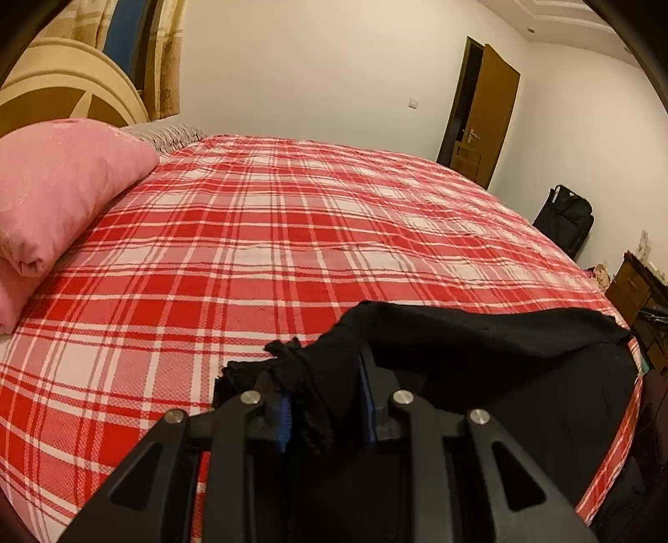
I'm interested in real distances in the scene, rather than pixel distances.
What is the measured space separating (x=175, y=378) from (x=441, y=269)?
36.4cm

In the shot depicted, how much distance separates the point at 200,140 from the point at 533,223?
2758 millimetres

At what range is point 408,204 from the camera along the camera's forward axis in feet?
1.904

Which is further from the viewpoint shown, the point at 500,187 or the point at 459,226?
the point at 500,187

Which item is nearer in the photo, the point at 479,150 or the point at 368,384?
the point at 368,384

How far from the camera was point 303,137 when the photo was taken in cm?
186.5

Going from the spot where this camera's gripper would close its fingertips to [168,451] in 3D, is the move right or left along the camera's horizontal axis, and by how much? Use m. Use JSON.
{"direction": "left", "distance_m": 0.044}

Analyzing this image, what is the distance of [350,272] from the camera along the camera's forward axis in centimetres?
30.7

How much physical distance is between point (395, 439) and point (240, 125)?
218.3 centimetres

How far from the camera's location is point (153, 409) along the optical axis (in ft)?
0.434

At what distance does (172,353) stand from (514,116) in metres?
3.512

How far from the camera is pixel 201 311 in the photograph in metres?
0.212

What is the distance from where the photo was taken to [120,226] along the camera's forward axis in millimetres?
293

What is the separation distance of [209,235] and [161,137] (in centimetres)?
68.8

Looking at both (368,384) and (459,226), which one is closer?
(368,384)

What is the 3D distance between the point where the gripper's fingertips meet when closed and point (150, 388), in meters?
0.136

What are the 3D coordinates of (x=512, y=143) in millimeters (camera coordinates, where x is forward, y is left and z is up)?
(2048, -2162, 1646)

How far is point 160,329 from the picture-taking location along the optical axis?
18.4 cm

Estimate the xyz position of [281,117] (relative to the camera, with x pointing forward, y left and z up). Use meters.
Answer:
(1.704, 0.363, 1.337)

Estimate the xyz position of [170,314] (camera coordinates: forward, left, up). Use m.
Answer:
(0.200, 0.141, -0.027)

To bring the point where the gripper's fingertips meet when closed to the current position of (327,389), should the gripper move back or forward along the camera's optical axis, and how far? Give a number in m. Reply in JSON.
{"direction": "back", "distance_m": 0.031}

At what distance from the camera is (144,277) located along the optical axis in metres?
0.227

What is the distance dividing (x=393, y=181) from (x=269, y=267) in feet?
1.980

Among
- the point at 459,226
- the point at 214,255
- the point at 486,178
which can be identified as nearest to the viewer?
the point at 214,255

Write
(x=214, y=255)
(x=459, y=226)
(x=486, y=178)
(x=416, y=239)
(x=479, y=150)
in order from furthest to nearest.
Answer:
(x=486, y=178)
(x=479, y=150)
(x=459, y=226)
(x=416, y=239)
(x=214, y=255)

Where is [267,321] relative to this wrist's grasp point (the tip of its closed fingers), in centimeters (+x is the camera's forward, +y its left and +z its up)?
(9.2, 5.3, 0.2)

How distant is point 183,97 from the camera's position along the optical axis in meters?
1.355
